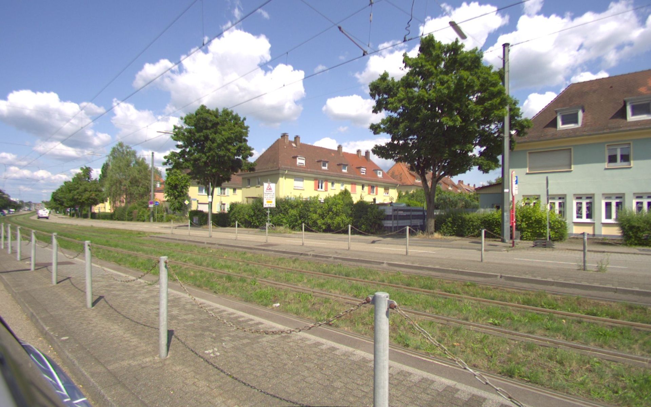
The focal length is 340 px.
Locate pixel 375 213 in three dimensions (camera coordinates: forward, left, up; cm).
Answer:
(2341, -381, -77)

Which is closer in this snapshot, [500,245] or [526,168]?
[500,245]

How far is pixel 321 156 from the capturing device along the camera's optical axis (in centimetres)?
4856

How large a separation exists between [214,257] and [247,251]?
176 cm

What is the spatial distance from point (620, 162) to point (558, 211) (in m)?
7.36

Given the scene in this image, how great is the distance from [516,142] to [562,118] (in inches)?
222

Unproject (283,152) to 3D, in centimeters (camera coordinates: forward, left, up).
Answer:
(4282, 465, 611)

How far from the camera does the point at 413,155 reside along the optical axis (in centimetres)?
2000

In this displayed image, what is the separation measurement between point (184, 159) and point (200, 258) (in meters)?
25.4

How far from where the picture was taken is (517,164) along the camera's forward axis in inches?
915

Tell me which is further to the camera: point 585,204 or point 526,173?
point 526,173

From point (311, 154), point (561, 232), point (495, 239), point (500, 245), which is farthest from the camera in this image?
point (311, 154)

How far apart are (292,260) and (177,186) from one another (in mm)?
45274

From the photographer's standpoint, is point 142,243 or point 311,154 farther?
point 311,154

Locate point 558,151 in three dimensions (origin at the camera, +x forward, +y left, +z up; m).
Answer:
(21.84, -15.39, 3.20)

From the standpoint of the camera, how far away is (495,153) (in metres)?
20.6

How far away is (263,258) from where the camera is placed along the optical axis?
40.1 feet

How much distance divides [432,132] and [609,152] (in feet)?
37.4

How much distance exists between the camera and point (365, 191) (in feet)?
167

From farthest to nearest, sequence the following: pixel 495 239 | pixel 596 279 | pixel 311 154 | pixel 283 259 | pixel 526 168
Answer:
pixel 311 154
pixel 526 168
pixel 495 239
pixel 283 259
pixel 596 279

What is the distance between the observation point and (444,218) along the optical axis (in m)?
22.8

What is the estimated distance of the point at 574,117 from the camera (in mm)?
21991

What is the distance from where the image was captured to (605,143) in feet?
66.2
